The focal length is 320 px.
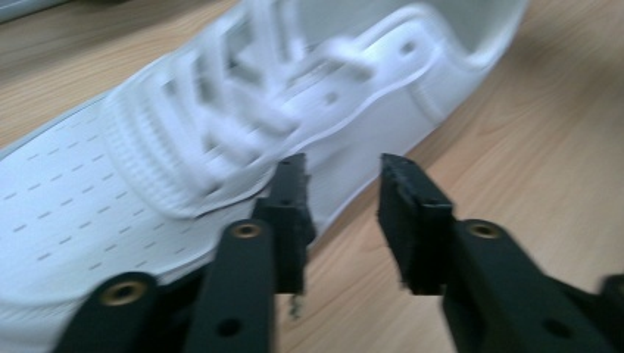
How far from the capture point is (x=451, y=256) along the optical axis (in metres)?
0.07

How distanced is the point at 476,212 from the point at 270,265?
0.18 m

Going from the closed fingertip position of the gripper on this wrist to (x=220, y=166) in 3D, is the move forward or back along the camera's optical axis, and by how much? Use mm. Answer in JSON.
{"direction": "forward", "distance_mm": 37}

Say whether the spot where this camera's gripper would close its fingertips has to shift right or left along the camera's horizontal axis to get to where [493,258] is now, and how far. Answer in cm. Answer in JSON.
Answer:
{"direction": "right", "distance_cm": 2.6}

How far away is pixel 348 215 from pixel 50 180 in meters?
0.15

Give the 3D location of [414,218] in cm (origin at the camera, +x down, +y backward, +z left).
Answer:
(1.0, -7.9, -2.5)

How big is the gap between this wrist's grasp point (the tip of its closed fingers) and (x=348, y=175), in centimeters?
6.6

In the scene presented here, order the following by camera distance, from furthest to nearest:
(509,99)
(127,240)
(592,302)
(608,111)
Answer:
(608,111) > (509,99) > (127,240) > (592,302)

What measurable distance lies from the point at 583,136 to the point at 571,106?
0.03m

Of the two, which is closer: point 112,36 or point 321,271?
point 321,271

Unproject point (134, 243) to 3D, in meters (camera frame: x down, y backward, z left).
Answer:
(0.031, -0.145, 0.081)

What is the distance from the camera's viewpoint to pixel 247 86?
0.475 ft

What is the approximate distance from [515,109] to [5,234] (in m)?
0.32

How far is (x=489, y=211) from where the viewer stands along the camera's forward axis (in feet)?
0.68

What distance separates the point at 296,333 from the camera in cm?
15.5

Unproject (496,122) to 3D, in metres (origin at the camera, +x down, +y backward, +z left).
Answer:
(-0.040, -0.237, -0.138)

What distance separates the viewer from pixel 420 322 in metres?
0.17

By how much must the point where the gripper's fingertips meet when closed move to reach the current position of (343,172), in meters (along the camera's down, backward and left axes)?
(-0.004, -0.063, -0.007)

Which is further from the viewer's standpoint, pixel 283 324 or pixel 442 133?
pixel 442 133

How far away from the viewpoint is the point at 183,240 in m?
0.15

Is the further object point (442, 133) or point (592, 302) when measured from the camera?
point (442, 133)

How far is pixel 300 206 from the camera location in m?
0.08

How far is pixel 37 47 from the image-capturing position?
18.4 centimetres

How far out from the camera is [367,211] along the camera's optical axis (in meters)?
0.19

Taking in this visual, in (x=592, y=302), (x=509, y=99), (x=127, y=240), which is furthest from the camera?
(x=509, y=99)

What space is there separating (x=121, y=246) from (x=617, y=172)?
0.34 m
